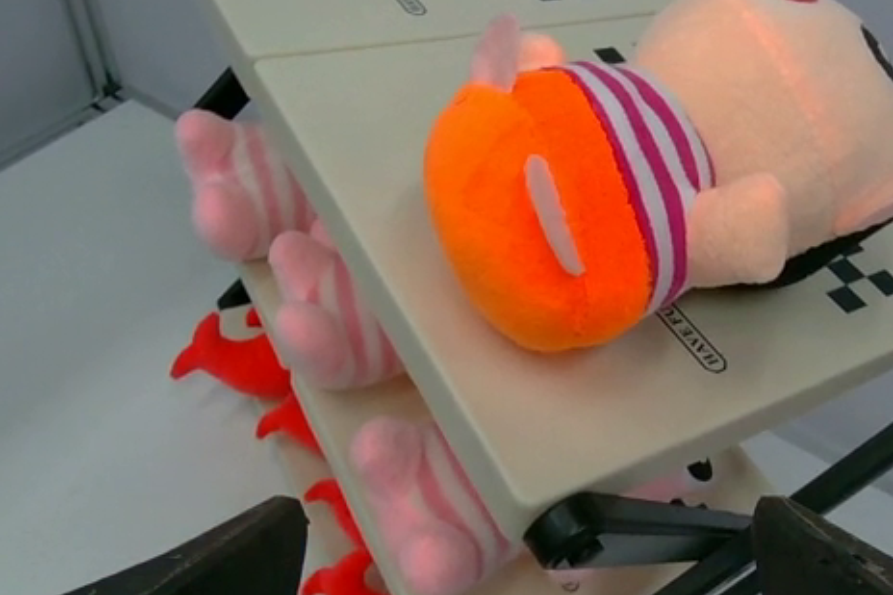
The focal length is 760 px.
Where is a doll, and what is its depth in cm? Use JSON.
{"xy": [595, 189], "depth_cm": 19.4}
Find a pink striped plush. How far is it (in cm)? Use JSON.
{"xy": [445, 543], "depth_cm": 33.9}
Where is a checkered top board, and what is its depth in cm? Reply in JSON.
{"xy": [539, 428], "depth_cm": 22.8}
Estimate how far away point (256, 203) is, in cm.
46.8
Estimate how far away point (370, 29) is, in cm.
33.8
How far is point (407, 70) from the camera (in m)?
0.325
